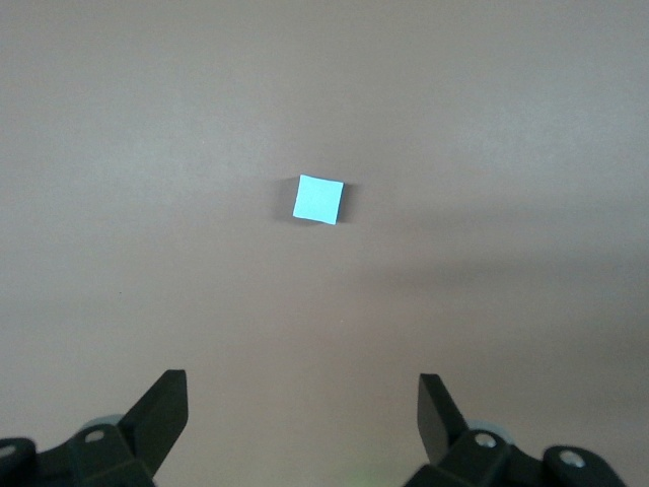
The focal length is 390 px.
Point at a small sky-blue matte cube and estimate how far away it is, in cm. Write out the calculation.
Pixel: (318, 195)
Endpoints: (297, 195), (339, 203)
Size in pixels = sqrt((339 - 297)^2 + (203 - 195)^2) = 43 px
Physical size ≈ 5.9 cm
Distance from the camera = focal length * physical size / size in pixels = 390 * 5.9 / 43 = 53.5 cm
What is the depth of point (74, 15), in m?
0.55
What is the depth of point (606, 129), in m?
0.59
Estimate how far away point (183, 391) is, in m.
0.15
